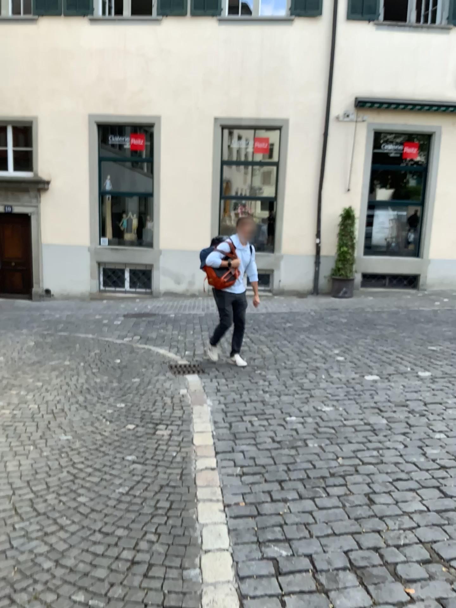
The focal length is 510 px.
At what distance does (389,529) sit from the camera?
2490mm

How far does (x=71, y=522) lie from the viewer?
2561 millimetres

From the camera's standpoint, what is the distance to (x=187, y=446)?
141 inches

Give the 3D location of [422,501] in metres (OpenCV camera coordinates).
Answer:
(1.05, 1.07, 2.75)

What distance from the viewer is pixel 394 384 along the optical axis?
491 cm

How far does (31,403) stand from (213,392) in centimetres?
162

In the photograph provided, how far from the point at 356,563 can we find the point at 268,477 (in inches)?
35.8

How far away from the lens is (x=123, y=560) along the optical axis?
227 cm

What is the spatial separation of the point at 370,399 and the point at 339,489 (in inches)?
68.8

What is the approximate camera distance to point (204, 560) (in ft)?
7.45

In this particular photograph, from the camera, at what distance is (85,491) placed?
2.89 meters

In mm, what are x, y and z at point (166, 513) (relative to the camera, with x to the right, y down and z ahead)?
(-330, 1109, 2682)

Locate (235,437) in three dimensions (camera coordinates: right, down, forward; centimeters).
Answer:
(5, 99, 375)

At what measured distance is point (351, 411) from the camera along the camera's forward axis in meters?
4.23

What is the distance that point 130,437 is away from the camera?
373 centimetres

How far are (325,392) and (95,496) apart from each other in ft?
8.39
